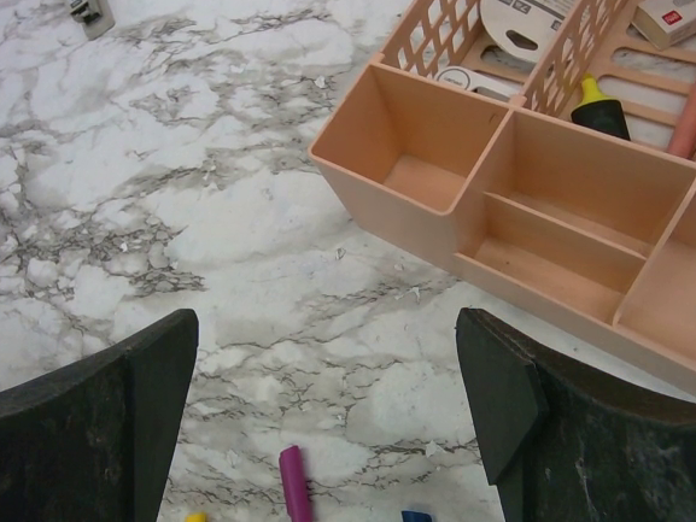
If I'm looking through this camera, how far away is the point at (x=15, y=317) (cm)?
39cm
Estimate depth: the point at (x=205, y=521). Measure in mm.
281mm
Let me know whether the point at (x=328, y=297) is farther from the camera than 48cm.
no
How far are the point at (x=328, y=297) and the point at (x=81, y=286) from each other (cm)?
21cm
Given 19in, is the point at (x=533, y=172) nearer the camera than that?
yes
